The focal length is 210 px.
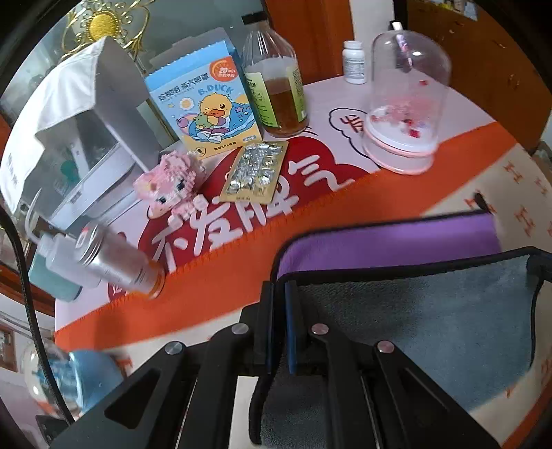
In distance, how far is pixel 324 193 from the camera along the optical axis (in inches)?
9.63

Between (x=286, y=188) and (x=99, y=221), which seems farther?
(x=99, y=221)

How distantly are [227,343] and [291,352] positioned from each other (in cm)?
2.4

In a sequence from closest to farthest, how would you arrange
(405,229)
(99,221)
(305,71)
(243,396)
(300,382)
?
(300,382), (243,396), (405,229), (99,221), (305,71)

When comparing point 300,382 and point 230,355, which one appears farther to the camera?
point 300,382

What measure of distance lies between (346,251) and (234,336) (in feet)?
0.492

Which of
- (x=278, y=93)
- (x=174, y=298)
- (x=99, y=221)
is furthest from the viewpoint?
(x=99, y=221)

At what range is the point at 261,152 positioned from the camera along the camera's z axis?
29.2 cm

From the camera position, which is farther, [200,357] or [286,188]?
[286,188]

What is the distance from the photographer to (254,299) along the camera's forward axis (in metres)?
0.198

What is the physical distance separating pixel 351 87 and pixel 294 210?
33.9 cm

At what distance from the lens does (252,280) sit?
0.686 feet

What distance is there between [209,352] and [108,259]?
0.171 meters

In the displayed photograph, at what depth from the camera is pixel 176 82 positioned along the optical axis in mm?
208

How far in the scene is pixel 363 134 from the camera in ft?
0.930

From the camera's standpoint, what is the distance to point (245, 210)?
257mm

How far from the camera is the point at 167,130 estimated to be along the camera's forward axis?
0.395 m

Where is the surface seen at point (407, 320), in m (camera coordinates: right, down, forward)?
(0.088, 0.063, 0.111)

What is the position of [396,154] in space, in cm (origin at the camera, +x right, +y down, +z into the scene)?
(14.2, -8.4, 21.3)

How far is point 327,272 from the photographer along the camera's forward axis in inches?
4.97

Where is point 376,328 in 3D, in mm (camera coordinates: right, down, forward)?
(63, 64, 112)

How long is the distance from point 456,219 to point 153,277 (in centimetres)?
35.7

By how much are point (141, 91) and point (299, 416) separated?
49.5 cm
